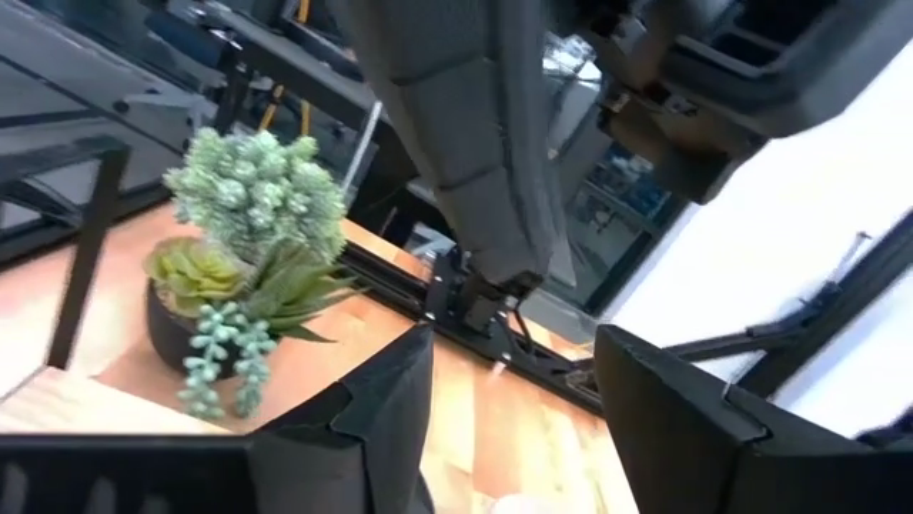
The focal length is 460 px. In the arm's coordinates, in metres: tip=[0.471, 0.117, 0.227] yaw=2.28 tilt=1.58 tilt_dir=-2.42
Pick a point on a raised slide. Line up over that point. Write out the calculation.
Raised slide: pixel (457, 143)
Going straight down, the gripper lands: below the image
Error right in the image ≈ -0.033 m
Error up in the image ≈ -0.011 m (as if seen from straight overhead; perspective puts the point's pixel above the landing spot)
Image right, in the arm's axes = (cos(yaw), sin(yaw)) = (cos(2.28), sin(2.28)) = (-0.651, 0.759)
Image up, in the arm's axes = (-sin(yaw), cos(yaw)) = (-0.759, -0.651)
Move = error right × image right + error up × image up = -0.033 × (-0.651, 0.759) + (-0.011) × (-0.759, -0.651) = (0.030, -0.018) m
Target = tip + move = (0.471, 0.117) + (0.030, -0.018) = (0.501, 0.099) m
Length of the move = √(0.030² + (-0.018)²) = 0.035 m
Lined up before the move (within 0.02 m)? 0.035 ≥ 0.02, so no
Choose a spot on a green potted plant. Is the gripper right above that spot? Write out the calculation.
Green potted plant: pixel (251, 257)
Going straight down, the gripper lands: below the image
Error right in the image ≈ -0.119 m
Error up in the image ≈ 0.242 m
Image right, in the arm's axes = (cos(yaw), sin(yaw)) = (cos(2.28), sin(2.28)) = (-0.651, 0.759)
Image up, in the arm's axes = (-sin(yaw), cos(yaw)) = (-0.759, -0.651)
Move = error right × image right + error up × image up = -0.119 × (-0.651, 0.759) + 0.242 × (-0.759, -0.651) = (-0.106, -0.248) m
Target = tip + move = (0.471, 0.117) + (-0.106, -0.248) = (0.365, -0.131) m
Length of the move = √((-0.106)² + (-0.248)²) = 0.270 m
Lined up (within 0.02 m)? 0.270 ≥ 0.02, so no
